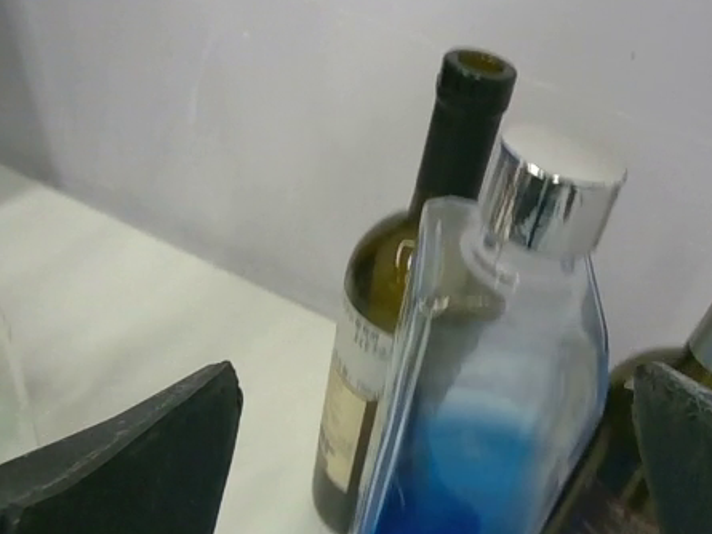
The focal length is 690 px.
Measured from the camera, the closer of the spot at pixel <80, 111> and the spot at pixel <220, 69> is the spot at pixel <220, 69>.
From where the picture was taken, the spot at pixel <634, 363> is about 0.288m away.
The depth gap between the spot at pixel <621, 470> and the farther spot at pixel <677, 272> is 0.158m.
